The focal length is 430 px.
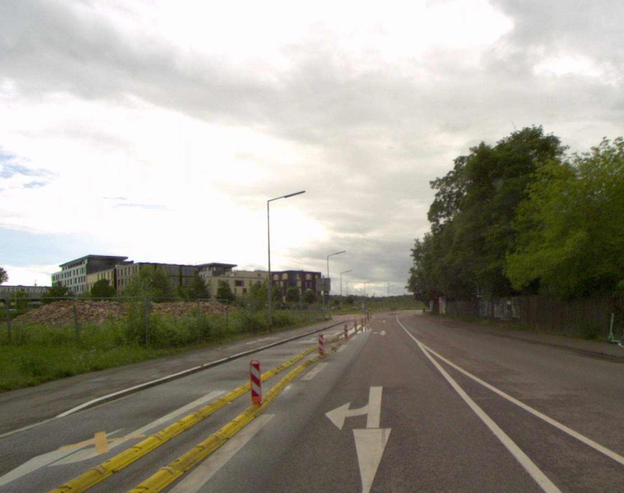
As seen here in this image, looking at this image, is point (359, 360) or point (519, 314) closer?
point (359, 360)

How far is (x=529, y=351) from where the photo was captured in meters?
14.4

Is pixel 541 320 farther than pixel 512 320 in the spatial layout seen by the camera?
No

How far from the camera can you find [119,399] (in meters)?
8.46

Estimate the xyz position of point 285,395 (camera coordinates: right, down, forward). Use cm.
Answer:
(-45, 283, 798)

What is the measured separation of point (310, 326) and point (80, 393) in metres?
27.9

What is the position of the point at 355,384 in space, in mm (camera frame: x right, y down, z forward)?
(980, 2945, 8756)

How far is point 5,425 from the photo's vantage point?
7.07m

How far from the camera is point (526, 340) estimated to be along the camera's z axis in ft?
57.1

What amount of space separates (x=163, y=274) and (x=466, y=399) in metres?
70.0

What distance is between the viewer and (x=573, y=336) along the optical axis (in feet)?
56.6

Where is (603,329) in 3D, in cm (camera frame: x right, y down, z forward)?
(1205, 330, 1550)

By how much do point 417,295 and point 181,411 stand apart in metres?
64.6

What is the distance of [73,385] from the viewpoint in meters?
10.2

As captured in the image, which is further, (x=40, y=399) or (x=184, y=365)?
(x=184, y=365)

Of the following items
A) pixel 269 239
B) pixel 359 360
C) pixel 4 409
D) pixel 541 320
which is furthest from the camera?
pixel 269 239

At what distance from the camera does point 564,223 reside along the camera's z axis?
1568cm

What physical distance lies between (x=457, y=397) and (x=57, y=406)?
711cm

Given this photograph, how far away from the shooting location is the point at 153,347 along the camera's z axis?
15.2m

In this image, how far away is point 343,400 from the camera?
7.47 m

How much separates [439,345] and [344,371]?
7.75m

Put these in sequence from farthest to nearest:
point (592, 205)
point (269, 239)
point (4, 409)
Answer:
point (269, 239)
point (592, 205)
point (4, 409)

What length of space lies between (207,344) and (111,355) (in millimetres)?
5357
